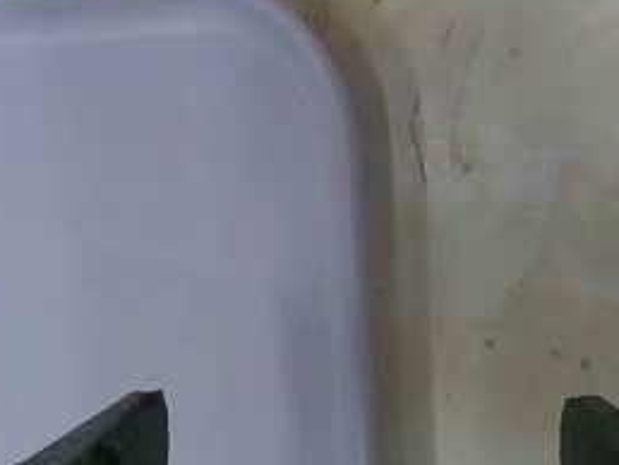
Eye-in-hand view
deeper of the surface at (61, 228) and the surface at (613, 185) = surface at (61, 228)
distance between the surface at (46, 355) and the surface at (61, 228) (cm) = 2.8
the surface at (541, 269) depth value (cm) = 17.2
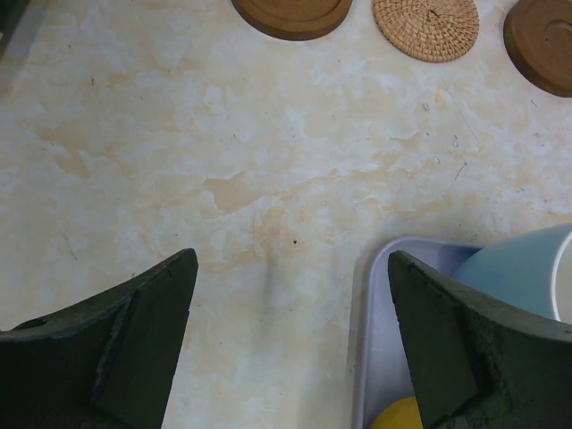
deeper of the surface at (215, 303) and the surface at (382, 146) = surface at (382, 146)
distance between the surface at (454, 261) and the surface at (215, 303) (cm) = 17.7
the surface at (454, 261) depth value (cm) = 26.1
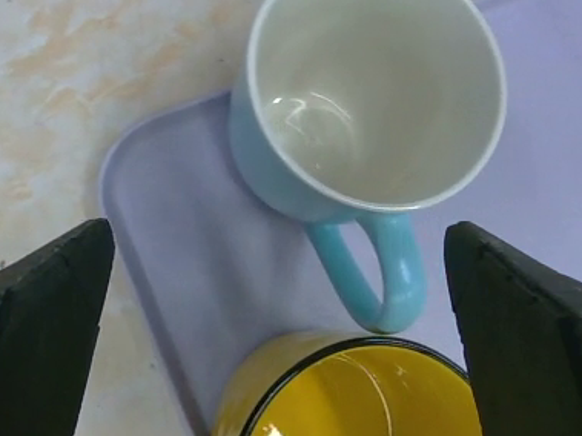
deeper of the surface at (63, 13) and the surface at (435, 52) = surface at (63, 13)
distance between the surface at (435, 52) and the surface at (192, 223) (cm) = 12.4
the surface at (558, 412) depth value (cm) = 9.3
